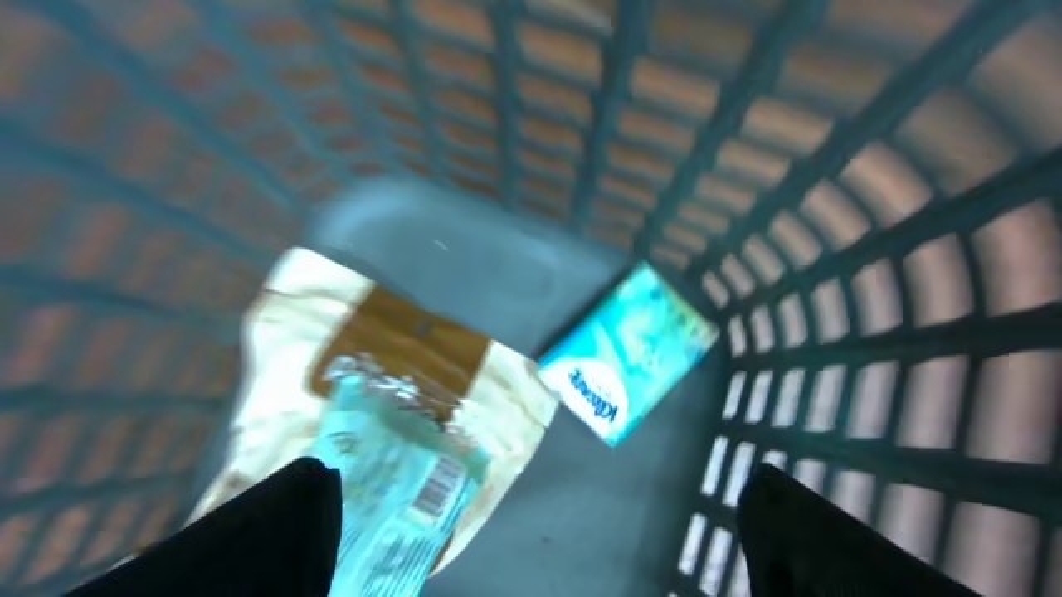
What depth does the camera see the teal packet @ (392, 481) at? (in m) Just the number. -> 0.226
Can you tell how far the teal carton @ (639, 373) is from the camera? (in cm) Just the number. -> 25.2
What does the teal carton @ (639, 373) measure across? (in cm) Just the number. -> 5.1
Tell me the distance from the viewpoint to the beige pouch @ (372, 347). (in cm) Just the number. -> 25.6
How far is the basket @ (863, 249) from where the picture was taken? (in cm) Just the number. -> 16.9
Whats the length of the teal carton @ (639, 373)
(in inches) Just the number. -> 3.0
